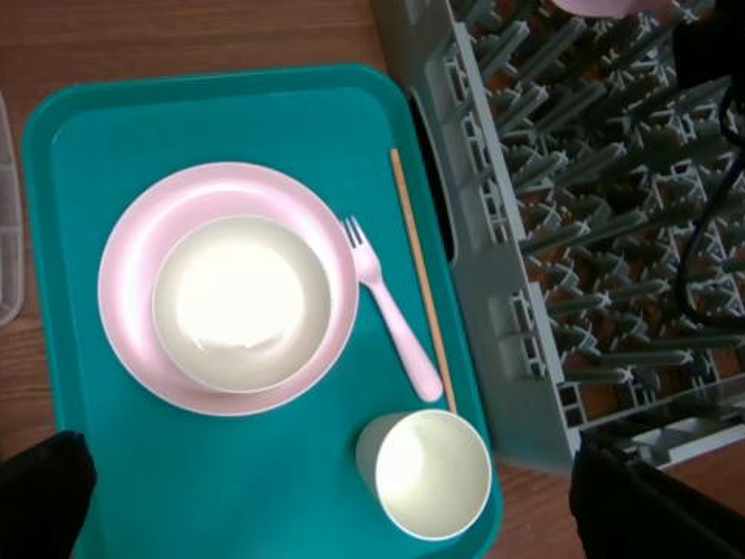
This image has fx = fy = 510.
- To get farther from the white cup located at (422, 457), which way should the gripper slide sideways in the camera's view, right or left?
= left
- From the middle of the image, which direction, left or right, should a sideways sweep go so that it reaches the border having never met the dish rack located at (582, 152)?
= left
